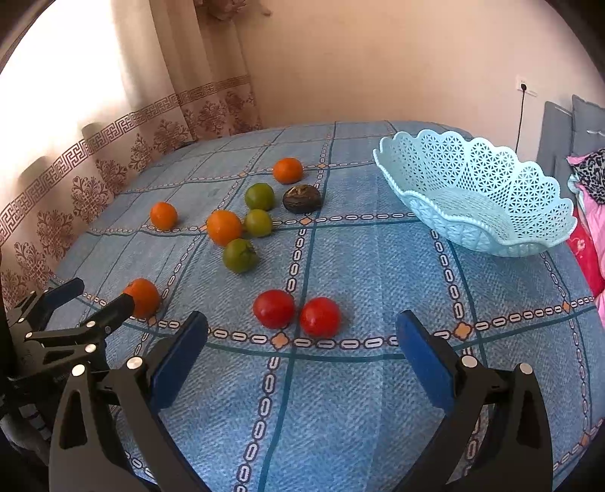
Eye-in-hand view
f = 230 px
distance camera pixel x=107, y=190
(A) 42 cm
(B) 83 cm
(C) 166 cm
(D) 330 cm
(A) 42 cm
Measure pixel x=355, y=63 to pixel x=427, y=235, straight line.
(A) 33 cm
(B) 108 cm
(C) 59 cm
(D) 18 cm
(B) 108 cm
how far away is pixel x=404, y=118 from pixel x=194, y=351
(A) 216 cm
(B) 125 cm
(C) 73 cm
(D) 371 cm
(B) 125 cm
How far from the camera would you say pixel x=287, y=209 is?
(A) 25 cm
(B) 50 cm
(A) 25 cm
